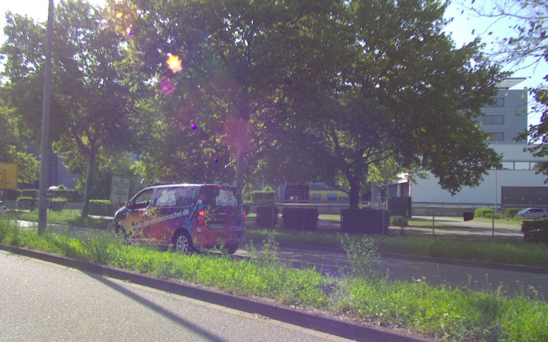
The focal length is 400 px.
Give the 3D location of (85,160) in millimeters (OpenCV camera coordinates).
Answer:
(-15451, -830, 31779)

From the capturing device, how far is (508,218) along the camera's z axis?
161 ft

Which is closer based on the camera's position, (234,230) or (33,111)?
(234,230)

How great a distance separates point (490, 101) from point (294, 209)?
12442mm

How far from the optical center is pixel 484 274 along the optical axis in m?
9.43

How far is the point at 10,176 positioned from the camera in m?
39.9

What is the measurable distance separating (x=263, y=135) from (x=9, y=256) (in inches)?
512

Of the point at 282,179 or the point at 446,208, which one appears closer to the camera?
the point at 282,179

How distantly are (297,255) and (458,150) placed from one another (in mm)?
14002

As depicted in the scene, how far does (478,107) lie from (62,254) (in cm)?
2159

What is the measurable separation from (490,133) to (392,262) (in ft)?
57.5

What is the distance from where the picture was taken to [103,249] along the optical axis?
311 inches

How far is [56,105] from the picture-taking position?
24.6 metres

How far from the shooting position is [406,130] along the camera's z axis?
2100cm

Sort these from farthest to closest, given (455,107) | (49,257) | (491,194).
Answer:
(491,194)
(455,107)
(49,257)

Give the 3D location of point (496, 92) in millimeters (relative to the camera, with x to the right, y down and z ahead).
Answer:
(11745, -4034, 22869)

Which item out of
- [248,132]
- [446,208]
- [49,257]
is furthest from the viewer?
[446,208]

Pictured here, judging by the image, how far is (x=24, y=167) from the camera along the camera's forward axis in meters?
45.0

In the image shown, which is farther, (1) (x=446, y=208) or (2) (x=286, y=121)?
(1) (x=446, y=208)

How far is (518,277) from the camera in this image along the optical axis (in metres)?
9.27

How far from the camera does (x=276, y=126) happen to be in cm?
2122

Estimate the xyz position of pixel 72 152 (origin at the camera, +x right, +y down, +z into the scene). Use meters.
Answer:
(-16.59, -1.48, 31.82)

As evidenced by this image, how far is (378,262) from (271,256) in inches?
114
